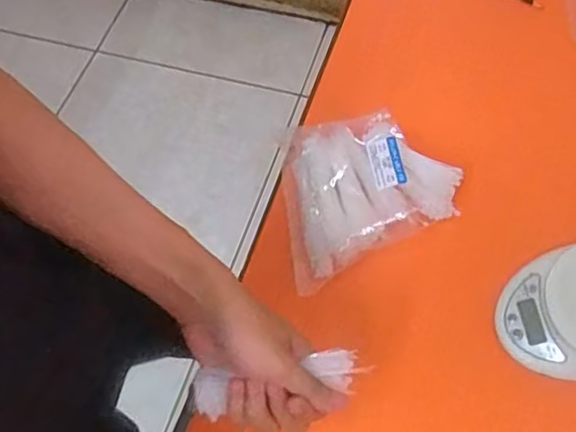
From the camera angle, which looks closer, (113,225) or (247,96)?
(113,225)

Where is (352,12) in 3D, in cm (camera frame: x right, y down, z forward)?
(10.1, -31.8, 93.9)

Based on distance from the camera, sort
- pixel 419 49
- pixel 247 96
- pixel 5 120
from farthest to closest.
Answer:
pixel 247 96 > pixel 419 49 > pixel 5 120

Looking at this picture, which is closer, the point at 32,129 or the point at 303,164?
the point at 32,129

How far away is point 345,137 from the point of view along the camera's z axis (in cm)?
61.6

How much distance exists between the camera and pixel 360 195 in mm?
598

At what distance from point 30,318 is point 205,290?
0.13 m

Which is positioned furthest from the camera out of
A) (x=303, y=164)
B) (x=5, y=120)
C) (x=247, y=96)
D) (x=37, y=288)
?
(x=247, y=96)

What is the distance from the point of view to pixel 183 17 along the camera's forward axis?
1797 millimetres

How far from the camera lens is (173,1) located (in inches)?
71.40

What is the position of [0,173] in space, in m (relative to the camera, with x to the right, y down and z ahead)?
(-0.173, -0.029, 0.422)

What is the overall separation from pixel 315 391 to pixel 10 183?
23.9 centimetres

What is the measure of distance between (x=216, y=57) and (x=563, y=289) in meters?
1.39

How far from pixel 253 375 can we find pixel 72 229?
0.506ft

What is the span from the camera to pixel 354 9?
933 mm

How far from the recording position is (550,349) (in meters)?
0.53

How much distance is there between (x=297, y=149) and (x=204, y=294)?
23.7 centimetres

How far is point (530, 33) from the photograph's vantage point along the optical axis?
0.71 m

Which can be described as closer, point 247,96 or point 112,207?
point 112,207

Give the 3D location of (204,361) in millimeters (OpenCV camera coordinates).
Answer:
(-54, 100, 462)

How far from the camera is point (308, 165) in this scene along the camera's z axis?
2.059 feet

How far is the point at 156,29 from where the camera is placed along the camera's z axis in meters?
1.80

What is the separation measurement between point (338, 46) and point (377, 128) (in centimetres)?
44.3
